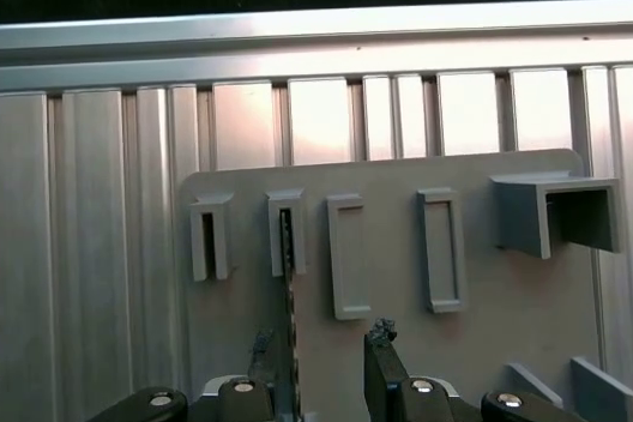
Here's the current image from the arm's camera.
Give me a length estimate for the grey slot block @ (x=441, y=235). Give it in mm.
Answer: I'd say 60mm.
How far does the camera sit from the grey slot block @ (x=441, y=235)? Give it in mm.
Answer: 233mm, roughly.
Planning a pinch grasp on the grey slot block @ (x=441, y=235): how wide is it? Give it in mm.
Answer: Around 20mm, I'd say.
